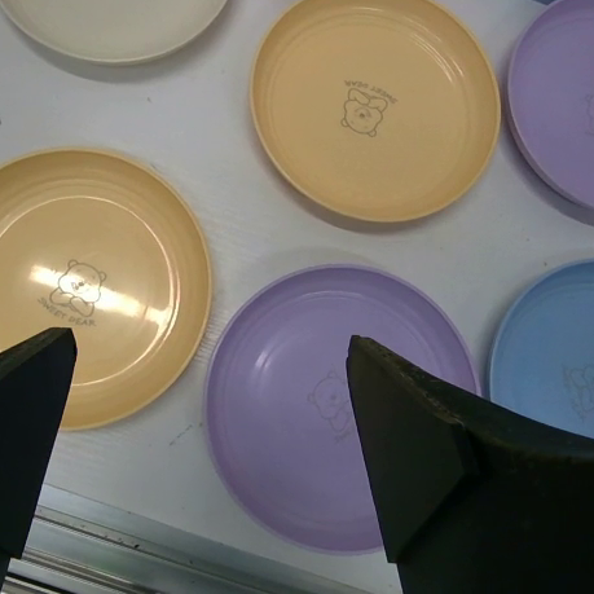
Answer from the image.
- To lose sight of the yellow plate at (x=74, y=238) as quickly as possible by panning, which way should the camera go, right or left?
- Right.
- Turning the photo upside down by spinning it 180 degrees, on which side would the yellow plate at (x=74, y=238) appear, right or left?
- Right.
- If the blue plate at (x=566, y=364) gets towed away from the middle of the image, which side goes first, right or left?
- Right.
